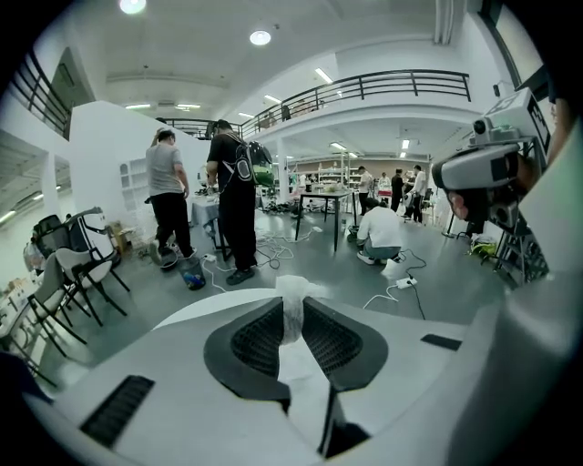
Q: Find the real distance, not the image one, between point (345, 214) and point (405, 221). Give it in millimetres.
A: 1991 mm
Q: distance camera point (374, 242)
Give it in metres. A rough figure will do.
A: 1.49 m
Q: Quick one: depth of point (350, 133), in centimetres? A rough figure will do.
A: 437 cm
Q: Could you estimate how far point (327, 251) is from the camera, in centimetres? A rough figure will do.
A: 222 cm
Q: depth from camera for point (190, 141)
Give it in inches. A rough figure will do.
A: 142 in
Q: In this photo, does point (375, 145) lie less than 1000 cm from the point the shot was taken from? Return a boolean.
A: True
